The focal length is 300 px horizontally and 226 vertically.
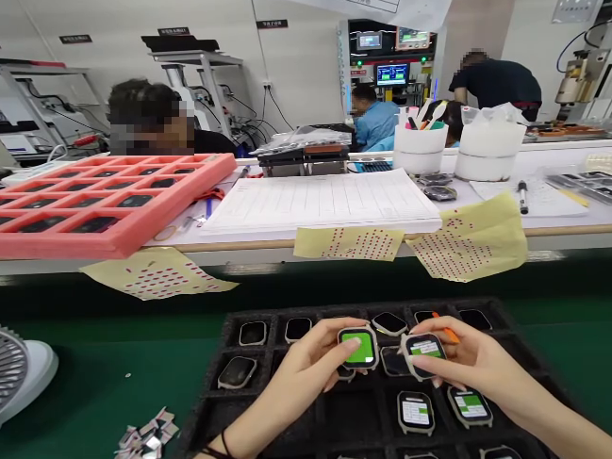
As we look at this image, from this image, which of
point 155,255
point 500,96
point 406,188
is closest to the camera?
point 155,255

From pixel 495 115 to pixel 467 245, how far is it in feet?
0.86

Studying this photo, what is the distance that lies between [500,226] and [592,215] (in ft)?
0.49

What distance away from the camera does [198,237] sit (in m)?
0.38

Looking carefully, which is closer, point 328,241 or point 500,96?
point 328,241

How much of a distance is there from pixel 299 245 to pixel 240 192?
199 millimetres

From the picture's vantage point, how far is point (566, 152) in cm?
56.9

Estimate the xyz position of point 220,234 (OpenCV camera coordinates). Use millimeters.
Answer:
(-102, 8, 375)

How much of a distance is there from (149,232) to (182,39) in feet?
7.12

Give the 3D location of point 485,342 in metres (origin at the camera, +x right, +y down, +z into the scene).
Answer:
(0.163, 0.136, 0.267)

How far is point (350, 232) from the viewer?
337mm

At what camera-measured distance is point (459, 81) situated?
1.80 metres

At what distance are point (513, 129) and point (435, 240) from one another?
0.864 feet

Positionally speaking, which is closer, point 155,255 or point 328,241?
point 328,241

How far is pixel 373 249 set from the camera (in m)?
0.36

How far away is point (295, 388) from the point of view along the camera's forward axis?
0.26 metres

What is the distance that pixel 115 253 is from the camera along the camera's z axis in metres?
0.35

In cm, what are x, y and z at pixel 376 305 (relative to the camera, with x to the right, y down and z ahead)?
(11.3, 16.1, 48.2)

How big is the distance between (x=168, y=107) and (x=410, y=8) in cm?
99.5

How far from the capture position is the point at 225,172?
580 mm

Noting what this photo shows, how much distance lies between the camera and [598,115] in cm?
110.5

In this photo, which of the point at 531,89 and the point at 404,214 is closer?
the point at 404,214

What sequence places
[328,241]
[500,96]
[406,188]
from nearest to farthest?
[328,241]
[406,188]
[500,96]
